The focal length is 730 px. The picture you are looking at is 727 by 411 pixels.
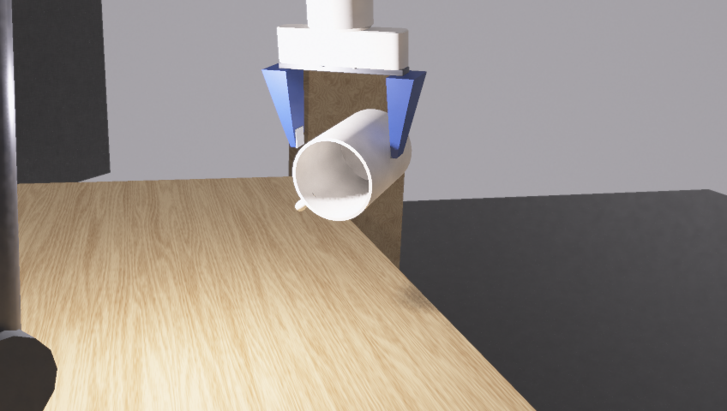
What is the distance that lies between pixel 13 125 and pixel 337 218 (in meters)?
0.323

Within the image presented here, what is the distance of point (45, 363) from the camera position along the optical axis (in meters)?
0.466

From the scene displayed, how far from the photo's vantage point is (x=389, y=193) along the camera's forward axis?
9.443 feet

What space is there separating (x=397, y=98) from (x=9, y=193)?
13.60 inches

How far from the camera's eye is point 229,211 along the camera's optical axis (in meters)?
1.277

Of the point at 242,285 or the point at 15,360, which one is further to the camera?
the point at 242,285

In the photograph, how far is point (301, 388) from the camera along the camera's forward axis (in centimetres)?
69.6

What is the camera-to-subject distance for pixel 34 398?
465 millimetres

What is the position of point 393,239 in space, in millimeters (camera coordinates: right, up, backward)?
(119, -136, -2935)

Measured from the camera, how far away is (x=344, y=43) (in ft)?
2.209

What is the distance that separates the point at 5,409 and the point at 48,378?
0.100 feet

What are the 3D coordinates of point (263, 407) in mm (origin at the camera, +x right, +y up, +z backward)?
(-90, -182, -661)

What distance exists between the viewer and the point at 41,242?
1.074m

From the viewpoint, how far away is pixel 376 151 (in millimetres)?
688

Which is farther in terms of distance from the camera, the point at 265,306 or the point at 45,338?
the point at 265,306

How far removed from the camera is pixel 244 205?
1.313 m

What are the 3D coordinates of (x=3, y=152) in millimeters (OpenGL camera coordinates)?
(-212, 31, -431)

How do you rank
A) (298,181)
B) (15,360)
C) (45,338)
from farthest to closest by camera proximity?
(45,338) > (298,181) > (15,360)

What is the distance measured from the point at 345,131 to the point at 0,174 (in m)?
0.328

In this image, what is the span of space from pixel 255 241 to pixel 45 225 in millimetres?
341

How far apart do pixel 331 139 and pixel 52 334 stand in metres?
0.381

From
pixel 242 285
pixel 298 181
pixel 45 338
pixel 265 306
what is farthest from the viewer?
pixel 242 285

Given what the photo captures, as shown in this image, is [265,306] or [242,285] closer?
[265,306]
